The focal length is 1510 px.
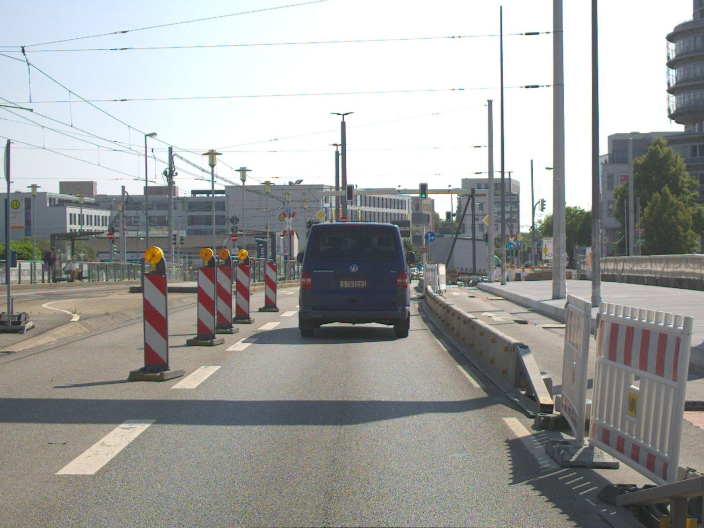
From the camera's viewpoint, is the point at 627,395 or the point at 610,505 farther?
the point at 627,395

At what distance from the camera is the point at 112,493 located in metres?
9.08

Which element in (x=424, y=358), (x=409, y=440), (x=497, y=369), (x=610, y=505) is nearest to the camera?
(x=610, y=505)

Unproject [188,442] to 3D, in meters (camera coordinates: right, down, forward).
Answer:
(-1.23, 1.34, 11.41)

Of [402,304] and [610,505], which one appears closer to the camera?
[610,505]

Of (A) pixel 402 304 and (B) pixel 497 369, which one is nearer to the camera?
(B) pixel 497 369

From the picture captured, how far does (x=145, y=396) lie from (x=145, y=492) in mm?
5757

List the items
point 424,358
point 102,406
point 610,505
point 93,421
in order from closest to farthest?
point 610,505
point 93,421
point 102,406
point 424,358

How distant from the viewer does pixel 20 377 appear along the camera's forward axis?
16.7 m

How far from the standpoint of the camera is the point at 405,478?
9.77 metres

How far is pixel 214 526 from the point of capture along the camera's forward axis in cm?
805

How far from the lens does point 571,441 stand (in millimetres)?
10773

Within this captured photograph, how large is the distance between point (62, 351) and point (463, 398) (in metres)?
7.54

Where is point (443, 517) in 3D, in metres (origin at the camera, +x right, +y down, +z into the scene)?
(0.52, 1.41, 8.48)

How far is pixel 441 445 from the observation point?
1142 centimetres

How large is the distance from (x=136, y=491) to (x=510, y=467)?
262cm

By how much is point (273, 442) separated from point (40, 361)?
27.2ft

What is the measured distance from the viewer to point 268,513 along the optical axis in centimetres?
842

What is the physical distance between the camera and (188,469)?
1015cm

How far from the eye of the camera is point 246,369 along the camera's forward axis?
17976 mm

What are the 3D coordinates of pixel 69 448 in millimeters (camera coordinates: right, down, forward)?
(-2073, 1345, 11091)

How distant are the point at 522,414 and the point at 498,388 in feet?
6.04

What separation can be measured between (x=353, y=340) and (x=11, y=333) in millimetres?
5289
